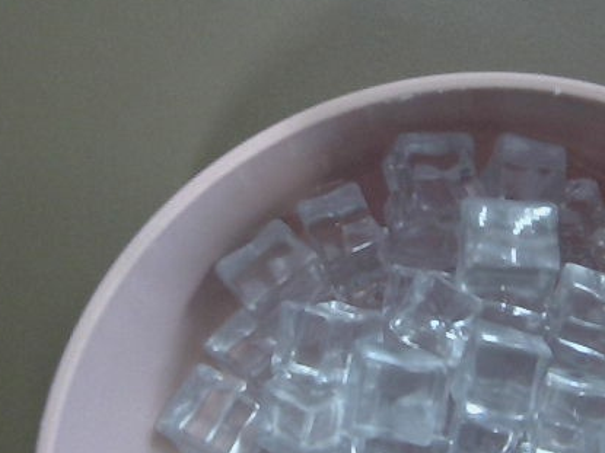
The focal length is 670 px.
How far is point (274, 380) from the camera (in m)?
0.196
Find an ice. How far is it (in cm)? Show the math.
Location: (509, 246)
Edge pixels: (459, 250), (558, 257)
Size in the image = sqrt((558 - 459)**2 + (257 - 250)**2) = 99 px
True size ~ 2.7 cm
Depth = focal length * true size / size in the image = 670 * 2.7 / 99 = 18.3 cm
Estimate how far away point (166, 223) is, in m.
0.145
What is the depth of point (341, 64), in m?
0.241
